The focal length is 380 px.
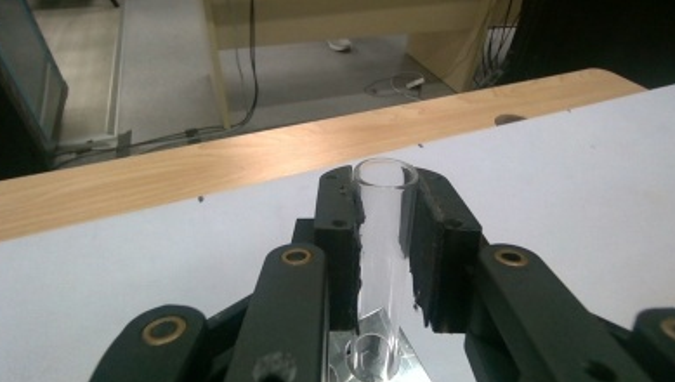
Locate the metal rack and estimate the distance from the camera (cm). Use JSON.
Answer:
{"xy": [368, 355], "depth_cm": 10.3}

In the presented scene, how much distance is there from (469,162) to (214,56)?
128.6 cm

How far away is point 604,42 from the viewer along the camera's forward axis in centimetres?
117.6

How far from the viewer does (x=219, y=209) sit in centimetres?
28.1

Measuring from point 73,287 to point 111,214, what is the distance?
85mm

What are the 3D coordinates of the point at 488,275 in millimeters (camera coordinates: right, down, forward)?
(28, 16, 69)

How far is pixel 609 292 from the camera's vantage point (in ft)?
0.787

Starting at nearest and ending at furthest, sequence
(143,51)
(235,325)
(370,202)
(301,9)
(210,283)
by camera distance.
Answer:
1. (235,325)
2. (370,202)
3. (210,283)
4. (301,9)
5. (143,51)

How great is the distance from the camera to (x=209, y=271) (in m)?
0.238

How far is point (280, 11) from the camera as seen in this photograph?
1356 mm

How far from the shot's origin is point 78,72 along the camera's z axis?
1.924 m

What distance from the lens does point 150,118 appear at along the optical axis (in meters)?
1.621

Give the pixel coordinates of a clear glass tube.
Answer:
[382, 238]

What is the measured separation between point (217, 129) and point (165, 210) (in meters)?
1.381

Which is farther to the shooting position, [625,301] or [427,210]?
[625,301]

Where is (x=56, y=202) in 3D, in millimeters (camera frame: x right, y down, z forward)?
(-230, 9, 306)

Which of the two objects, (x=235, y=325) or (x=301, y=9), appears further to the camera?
(x=301, y=9)

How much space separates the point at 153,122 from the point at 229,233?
1.546 metres

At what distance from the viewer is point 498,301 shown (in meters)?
0.064
